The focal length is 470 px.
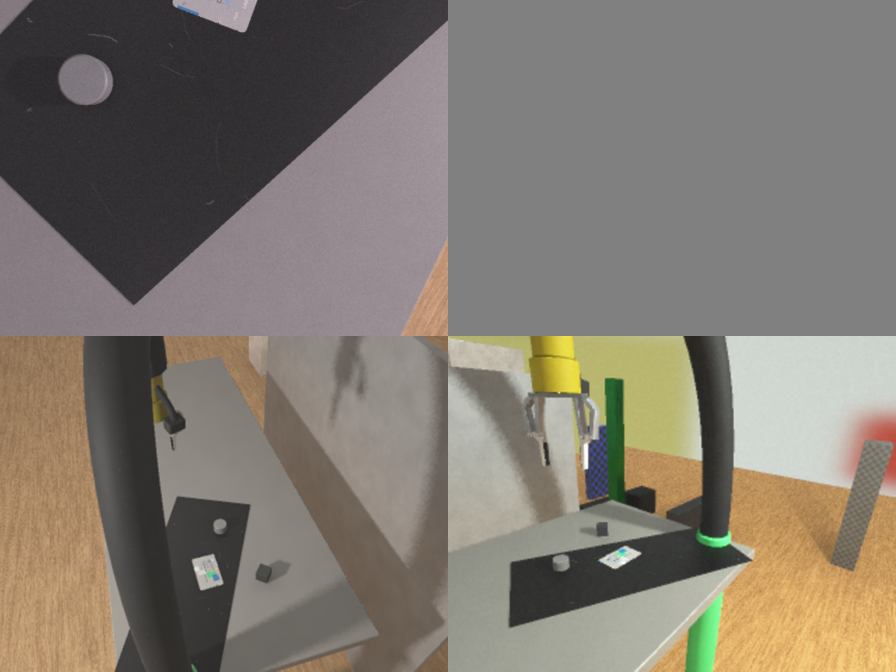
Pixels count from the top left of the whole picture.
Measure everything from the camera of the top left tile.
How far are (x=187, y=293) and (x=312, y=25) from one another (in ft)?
0.705

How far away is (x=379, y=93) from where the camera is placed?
34.7cm

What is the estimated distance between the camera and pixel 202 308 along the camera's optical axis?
36.0cm

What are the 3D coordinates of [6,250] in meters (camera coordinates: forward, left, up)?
(0.345, 0.163, -0.062)

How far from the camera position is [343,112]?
0.346m

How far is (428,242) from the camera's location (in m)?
0.364

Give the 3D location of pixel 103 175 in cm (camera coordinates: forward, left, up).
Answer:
(34.1, 8.8, -0.6)

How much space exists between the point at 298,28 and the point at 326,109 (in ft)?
0.196

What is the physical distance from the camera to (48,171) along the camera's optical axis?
0.339 m

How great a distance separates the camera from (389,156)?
35.3 centimetres

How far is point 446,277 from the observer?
48.74 inches

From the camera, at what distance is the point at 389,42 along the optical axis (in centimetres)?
34.1
